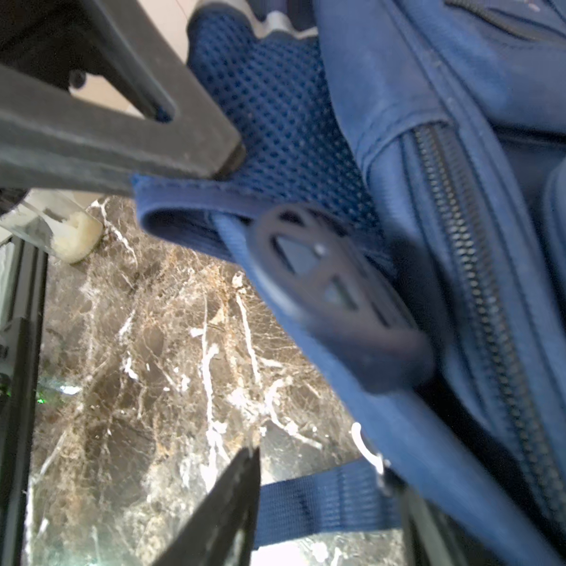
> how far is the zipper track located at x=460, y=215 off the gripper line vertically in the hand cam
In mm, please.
Up: 69 millimeters
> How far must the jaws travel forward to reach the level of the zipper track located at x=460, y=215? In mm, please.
7 millimeters
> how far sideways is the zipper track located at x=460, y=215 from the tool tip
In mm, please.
Right: 28 millimeters
